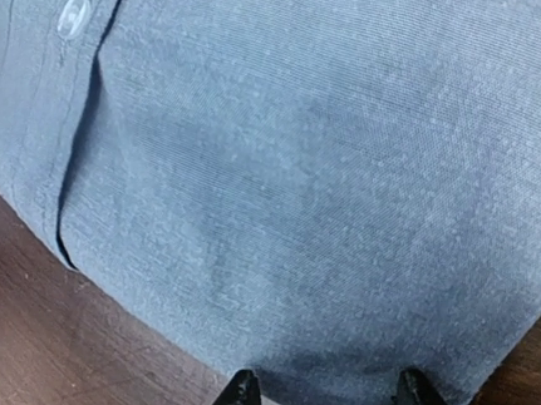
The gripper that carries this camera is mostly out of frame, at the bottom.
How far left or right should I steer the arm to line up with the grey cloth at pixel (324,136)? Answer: Looks like 0.1 cm left.
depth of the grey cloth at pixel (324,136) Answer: The grey cloth at pixel (324,136) sits about 8.6 cm away.
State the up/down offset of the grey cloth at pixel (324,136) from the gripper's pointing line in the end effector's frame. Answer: 5.8 cm up.
